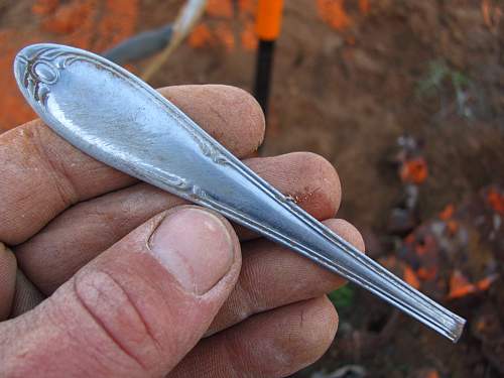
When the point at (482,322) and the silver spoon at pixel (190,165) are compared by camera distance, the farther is the point at (482,322).
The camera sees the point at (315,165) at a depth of 15.6 cm.
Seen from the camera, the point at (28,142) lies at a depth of 15.1 cm.
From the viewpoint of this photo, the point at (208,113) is 15.6 cm away.
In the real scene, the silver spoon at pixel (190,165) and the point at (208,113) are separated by 1.4 cm, point to point.
